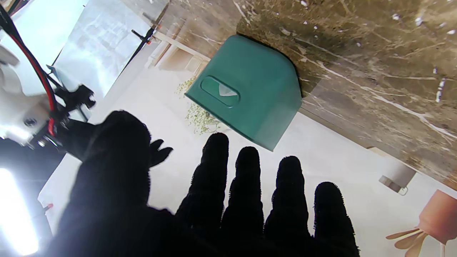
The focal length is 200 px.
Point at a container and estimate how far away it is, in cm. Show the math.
Pixel: (250, 89)
Edges: (226, 125), (277, 51)
Apparent size = √((277 - 226)² + (125 - 51)²) = 90 px
Physical size ≈ 14.3 cm
Distance from the camera = focal length × physical size / apparent size = 200 × 14.3 / 90 = 31.8 cm
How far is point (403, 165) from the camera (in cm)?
48.7
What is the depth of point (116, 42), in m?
1.81
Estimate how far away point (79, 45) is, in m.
2.04
